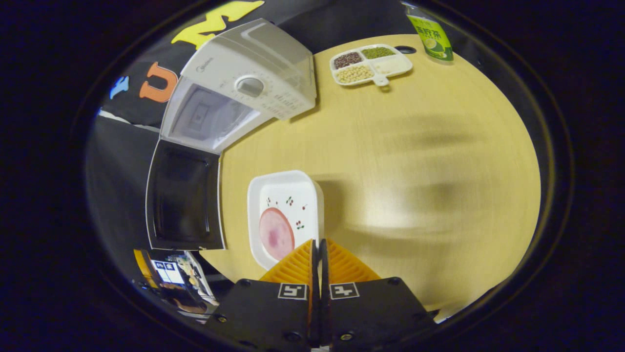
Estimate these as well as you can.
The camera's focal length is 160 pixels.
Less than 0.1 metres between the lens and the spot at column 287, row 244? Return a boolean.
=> false
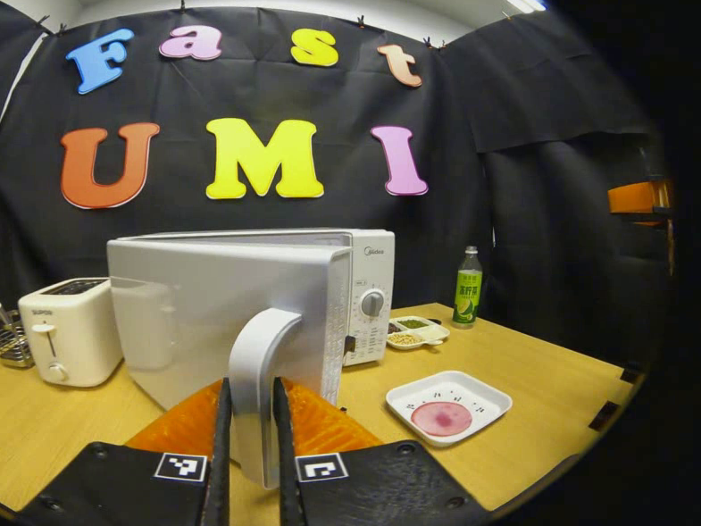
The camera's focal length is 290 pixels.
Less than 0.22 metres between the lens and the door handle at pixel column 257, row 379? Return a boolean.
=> true
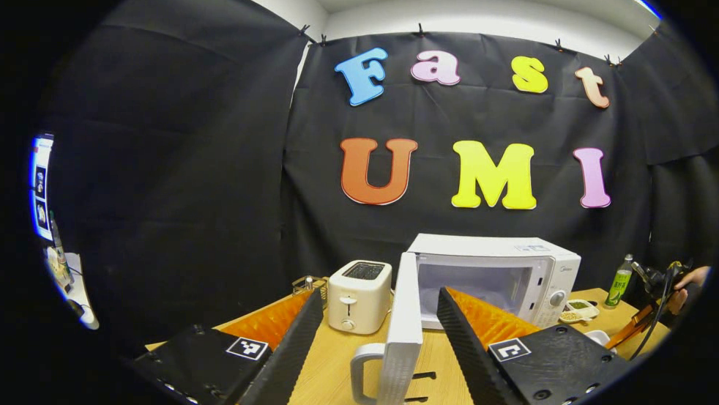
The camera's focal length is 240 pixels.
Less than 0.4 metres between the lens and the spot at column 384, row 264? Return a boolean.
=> false
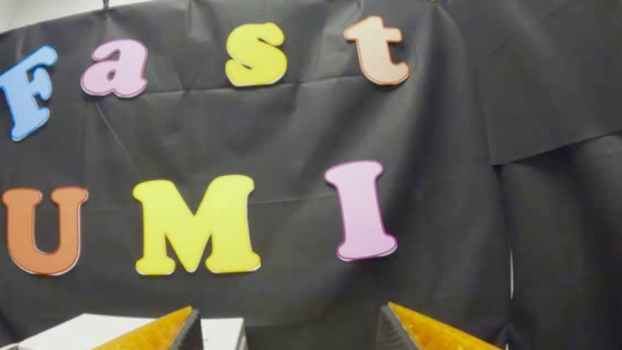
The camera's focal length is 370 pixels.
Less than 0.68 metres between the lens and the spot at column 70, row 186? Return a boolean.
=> false
